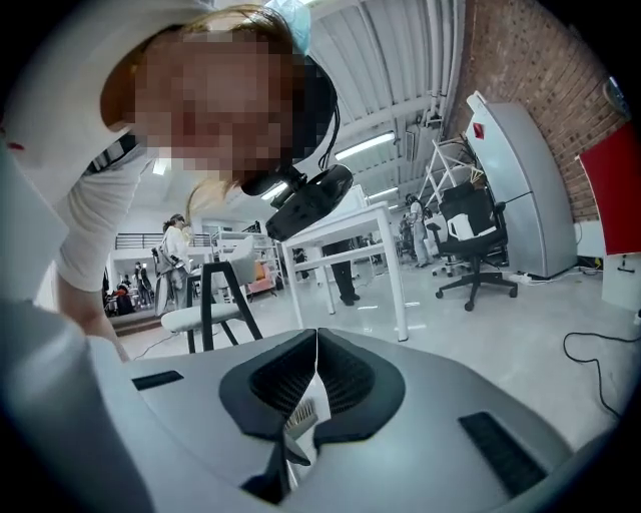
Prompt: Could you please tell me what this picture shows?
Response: It is a wide-angle view over a grey and black gripper in a bright indoor workspace, with a person wearing head-mounted gear leaning in at the upper left.

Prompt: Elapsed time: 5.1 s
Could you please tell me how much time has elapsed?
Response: 5.1 s

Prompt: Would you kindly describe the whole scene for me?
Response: The photo looks out over a gripper with dark, ribbed jaws into a large room with a pale, glossy floor, a white ceiling and a brick wall. A person whose face is pixelated leans in close at the upper left, and other people are standing farther back. There is also a white table, a black office chair, a light-coloured chair with dark legs and a tall silver-grey cabinet or refrigerator.

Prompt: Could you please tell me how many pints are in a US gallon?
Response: 8 pints

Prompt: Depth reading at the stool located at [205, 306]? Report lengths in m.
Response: 0.44

